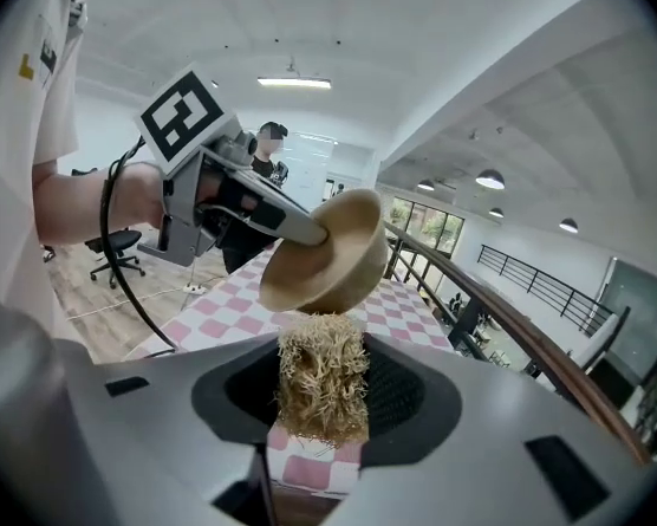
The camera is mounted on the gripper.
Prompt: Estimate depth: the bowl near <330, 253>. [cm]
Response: Its depth is about 17.3 cm.

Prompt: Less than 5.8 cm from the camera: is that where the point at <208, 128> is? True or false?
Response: False

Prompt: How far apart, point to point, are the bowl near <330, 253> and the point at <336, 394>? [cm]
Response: My estimate is 11.8 cm.

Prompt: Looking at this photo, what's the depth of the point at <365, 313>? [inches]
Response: About 28.9 in from the camera.

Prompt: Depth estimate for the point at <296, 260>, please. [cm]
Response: I'd estimate 17.4 cm.

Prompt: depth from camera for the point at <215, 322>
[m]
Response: Around 0.503 m.

